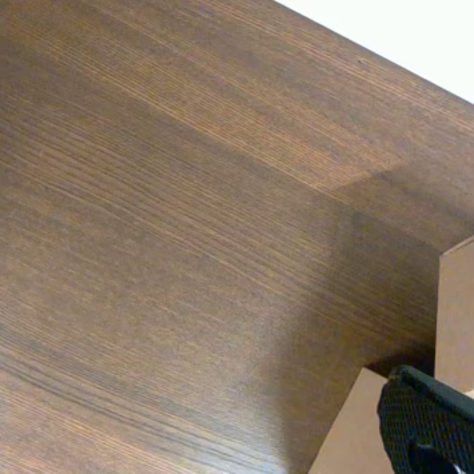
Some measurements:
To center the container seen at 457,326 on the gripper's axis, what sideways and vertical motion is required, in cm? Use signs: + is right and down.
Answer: 20.6, 12.9
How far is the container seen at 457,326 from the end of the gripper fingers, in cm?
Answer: 30.6
